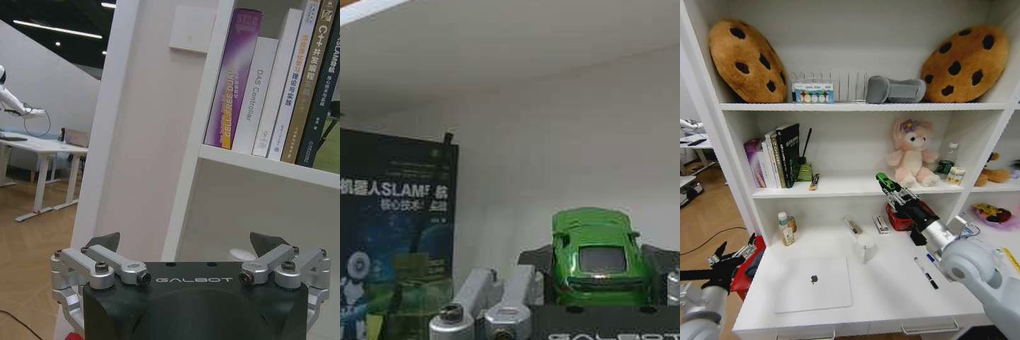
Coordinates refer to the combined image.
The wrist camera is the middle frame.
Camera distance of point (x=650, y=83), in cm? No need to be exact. around 54 cm
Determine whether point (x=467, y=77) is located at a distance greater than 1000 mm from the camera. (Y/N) N
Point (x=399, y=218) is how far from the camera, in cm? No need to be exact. around 62 cm
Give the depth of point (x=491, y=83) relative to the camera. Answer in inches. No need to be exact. around 25 in
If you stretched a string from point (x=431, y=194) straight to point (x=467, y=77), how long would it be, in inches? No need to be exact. around 6 in
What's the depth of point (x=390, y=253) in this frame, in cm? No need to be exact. around 61 cm
